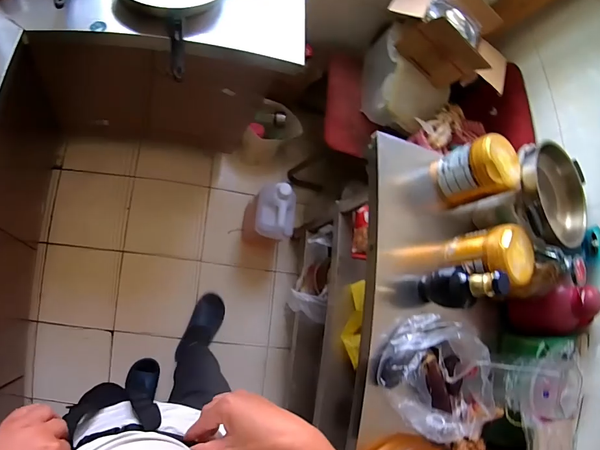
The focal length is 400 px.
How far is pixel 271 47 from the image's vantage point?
856mm

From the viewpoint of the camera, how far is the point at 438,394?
0.78 meters

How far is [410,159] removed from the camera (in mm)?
1001

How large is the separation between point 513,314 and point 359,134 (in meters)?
0.76

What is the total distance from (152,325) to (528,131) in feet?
4.97

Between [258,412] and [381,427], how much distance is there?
499 mm

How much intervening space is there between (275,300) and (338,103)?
794mm

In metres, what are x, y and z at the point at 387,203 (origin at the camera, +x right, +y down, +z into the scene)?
(0.227, -0.060, 1.018)

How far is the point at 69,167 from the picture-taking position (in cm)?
135.0

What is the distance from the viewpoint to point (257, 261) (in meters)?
1.56

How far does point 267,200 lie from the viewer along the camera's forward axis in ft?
4.54

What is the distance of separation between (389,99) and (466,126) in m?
0.28

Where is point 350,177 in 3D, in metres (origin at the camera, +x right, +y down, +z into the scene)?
(0.201, -0.191, 1.567)

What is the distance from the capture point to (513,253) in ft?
2.50

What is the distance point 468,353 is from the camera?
0.75m

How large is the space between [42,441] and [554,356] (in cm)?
104.2

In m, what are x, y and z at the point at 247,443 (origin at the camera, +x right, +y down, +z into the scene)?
(-0.050, 0.233, 0.379)

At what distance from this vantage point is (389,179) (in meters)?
0.99
